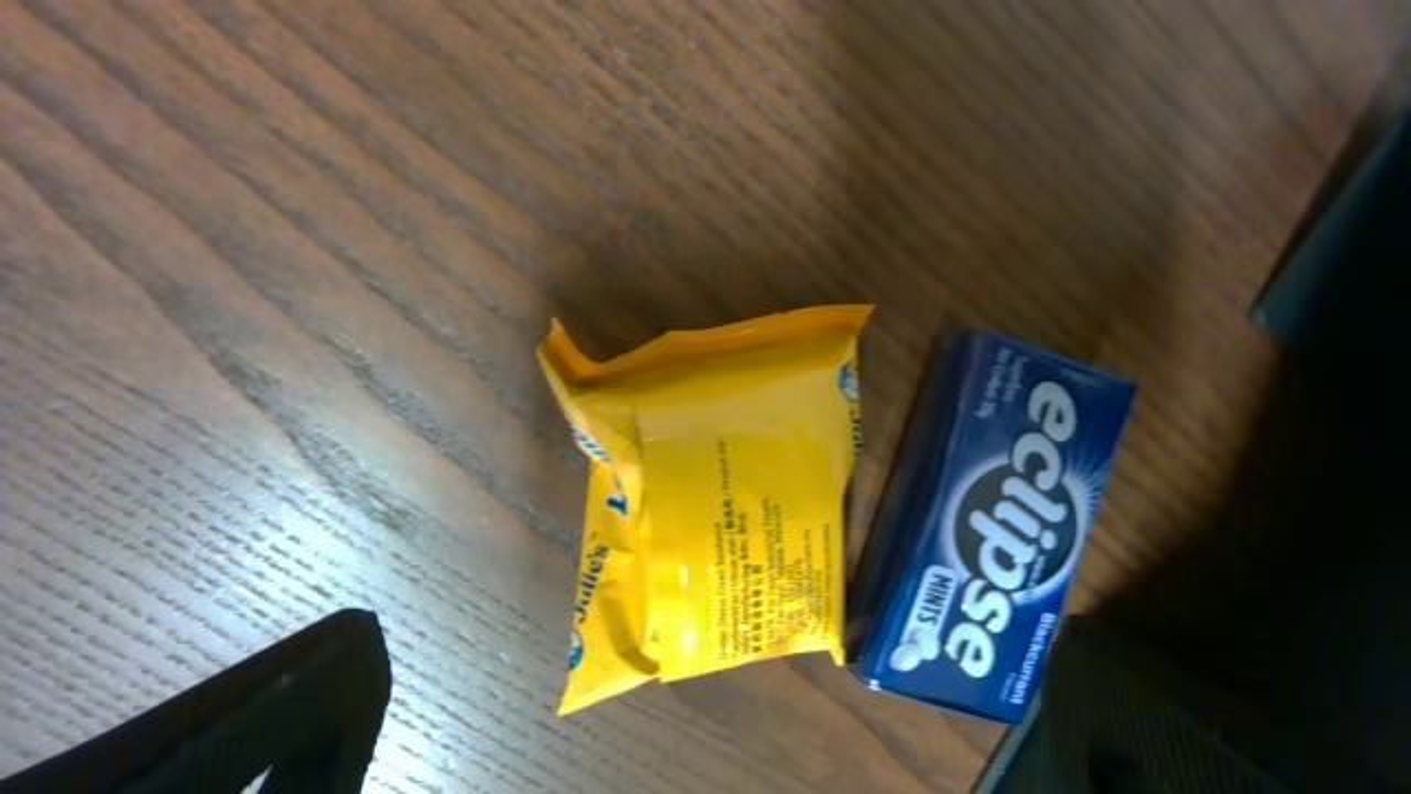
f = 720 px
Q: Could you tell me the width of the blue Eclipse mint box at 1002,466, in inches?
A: 1.6
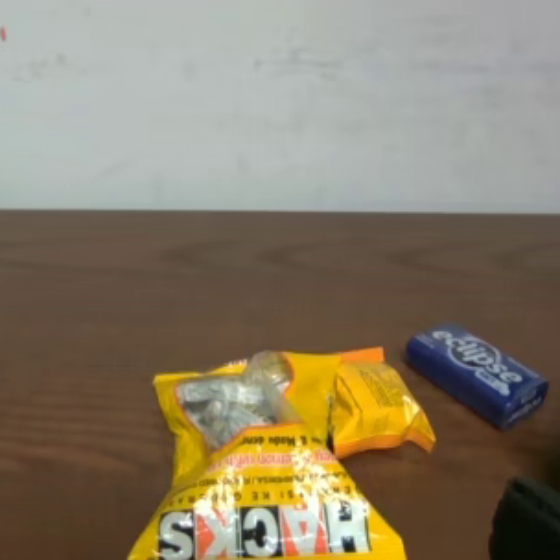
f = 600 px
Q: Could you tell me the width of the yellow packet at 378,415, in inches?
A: 1.8
